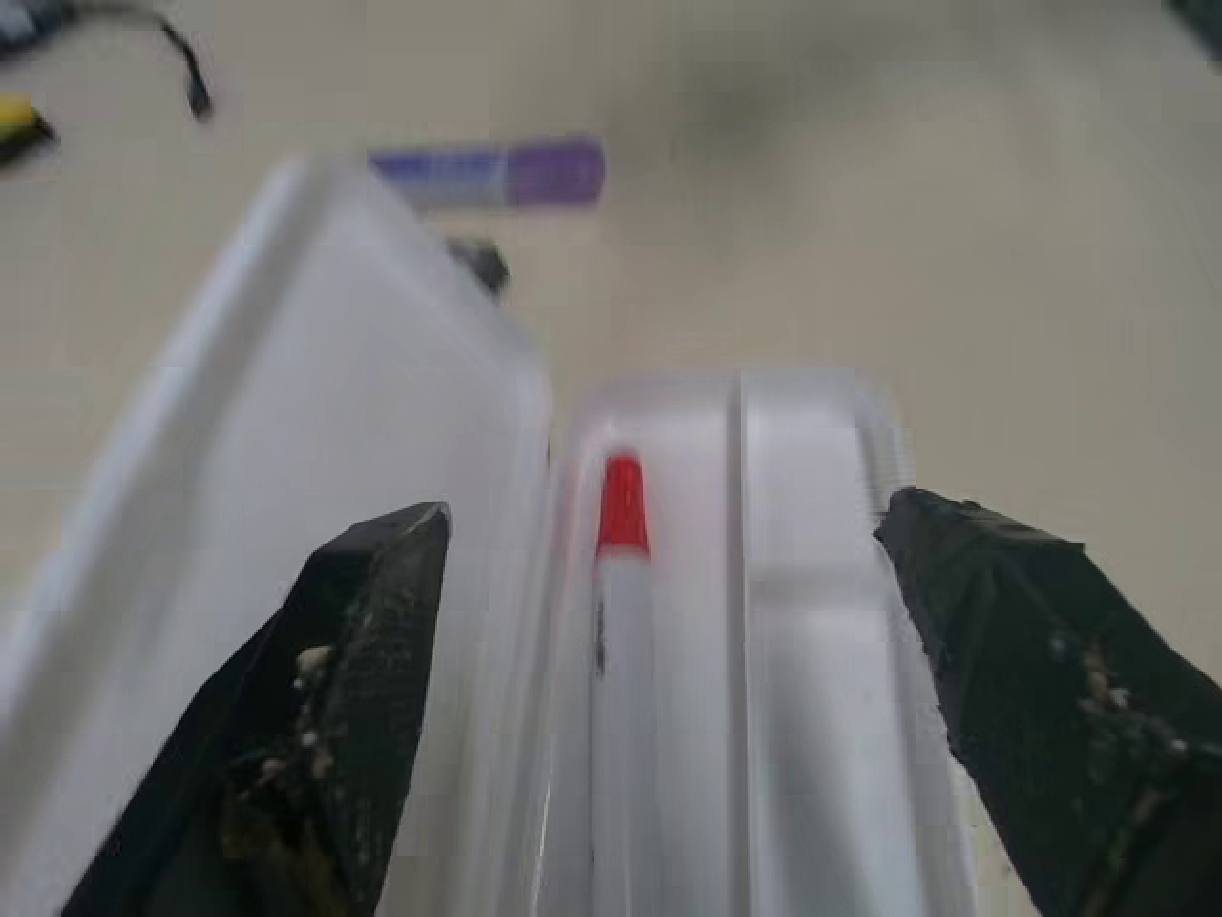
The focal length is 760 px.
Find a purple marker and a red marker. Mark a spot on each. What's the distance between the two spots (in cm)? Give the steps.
Purple marker: at (545, 172), depth ≈ 29.2 cm
Red marker: at (625, 763), depth ≈ 16.3 cm
Offset in the image plane ≈ 18.1 cm
Depth offset = 29.2 − 16.3 = 12.9 cm
Straight-line distance = √(offset in the image plane² + depth offset²) = √(18.1² + 12.9²) = 22.2 cm
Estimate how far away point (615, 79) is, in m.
0.329
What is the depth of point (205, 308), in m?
0.124
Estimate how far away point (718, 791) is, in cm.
15.8
